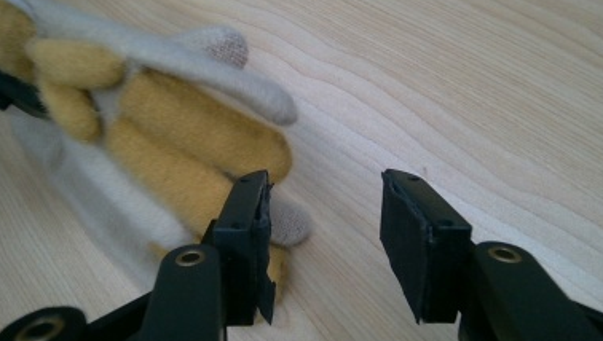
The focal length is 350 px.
closer one (point (316, 70), point (125, 300)): point (125, 300)
depth to point (254, 29): 9 in
camera depth of point (303, 123): 8 in
distant one of point (536, 284), point (106, 118): point (106, 118)
point (24, 284) z distance from camera: 7 in
